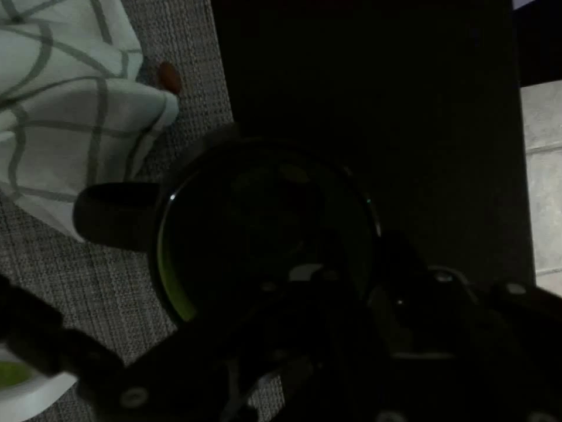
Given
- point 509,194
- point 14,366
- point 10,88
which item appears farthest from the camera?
point 509,194

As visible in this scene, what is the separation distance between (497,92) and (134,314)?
0.263 m

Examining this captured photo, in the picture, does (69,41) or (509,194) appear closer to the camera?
(69,41)

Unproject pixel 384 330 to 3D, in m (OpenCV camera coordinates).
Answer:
(0.067, 0.078, 0.280)

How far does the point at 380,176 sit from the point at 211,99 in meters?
0.111

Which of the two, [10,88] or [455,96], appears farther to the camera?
[455,96]

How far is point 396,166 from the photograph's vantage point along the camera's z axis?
0.863ft

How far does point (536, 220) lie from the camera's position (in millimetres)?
1051

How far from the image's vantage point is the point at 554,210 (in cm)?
104.7

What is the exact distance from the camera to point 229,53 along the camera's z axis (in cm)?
25.0

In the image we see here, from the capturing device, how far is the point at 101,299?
0.273 m

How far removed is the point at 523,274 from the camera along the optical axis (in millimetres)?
278

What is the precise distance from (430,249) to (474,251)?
1.12 inches

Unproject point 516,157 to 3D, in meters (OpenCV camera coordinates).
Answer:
(0.145, -0.033, 0.265)

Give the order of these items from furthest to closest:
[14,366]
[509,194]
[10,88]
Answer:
[509,194] > [14,366] > [10,88]

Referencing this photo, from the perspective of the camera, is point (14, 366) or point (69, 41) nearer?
point (69, 41)

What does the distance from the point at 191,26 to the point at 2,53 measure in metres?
0.106

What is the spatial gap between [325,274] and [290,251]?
54 mm

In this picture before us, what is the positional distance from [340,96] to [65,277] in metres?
0.203

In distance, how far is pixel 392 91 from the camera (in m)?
0.256

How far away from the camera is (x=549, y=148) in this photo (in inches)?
40.10

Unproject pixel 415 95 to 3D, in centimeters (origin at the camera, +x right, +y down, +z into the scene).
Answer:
(8.0, -6.9, 25.7)

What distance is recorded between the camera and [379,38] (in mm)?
250
